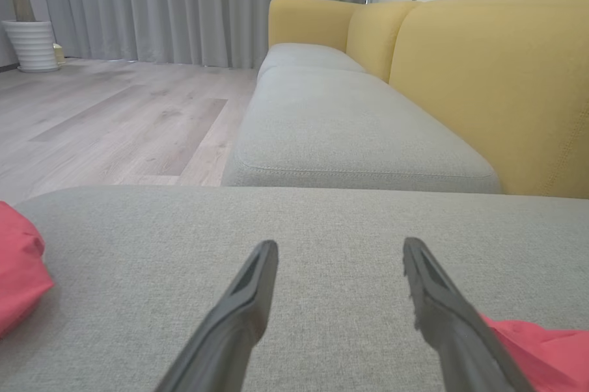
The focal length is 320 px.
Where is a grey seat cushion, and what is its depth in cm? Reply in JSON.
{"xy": [562, 263], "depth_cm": 31.5}
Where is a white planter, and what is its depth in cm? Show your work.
Pixel: (30, 34)
Edges: (14, 48), (53, 41)
Size in pixels = sqrt((53 - 14)**2 + (48 - 41)**2) = 40 px
Actual size ~ 28.1 cm
Depth = focal length * actual size / size in pixels = 320 * 28.1 / 40 = 224.8 cm
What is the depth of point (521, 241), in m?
0.34
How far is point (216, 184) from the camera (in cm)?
119.3
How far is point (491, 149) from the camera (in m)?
0.75
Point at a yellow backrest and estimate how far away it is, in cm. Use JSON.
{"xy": [571, 79], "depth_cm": 55.2}
